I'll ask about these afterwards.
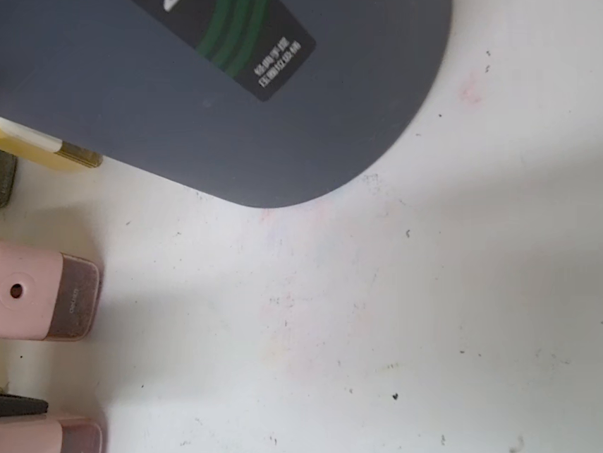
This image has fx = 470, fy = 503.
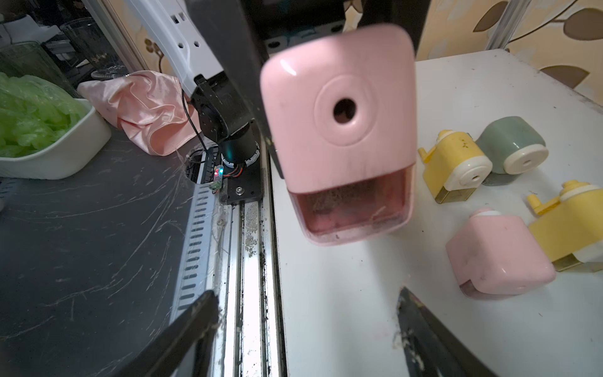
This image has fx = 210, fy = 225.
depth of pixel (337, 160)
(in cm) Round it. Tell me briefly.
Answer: 8 cm, roughly.
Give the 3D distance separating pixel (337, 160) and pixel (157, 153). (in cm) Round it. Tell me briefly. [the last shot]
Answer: It's about 46 cm.
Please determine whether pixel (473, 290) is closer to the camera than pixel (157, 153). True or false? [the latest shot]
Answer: true
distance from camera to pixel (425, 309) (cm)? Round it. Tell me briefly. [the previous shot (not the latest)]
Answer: Pixel (425, 309) sits about 21 cm away.
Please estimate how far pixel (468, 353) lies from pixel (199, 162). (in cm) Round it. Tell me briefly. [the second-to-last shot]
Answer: They're about 13 cm apart.
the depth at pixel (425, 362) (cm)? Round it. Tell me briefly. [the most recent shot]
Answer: About 7 cm.
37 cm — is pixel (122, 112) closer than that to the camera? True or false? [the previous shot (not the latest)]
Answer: true
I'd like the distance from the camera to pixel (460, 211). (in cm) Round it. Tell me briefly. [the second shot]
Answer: I'd estimate 32 cm.
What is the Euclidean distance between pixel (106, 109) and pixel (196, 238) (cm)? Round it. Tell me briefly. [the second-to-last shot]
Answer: ~14 cm
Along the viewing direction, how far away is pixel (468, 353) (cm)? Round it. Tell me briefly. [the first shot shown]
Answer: It's roughly 20 cm from the lens.
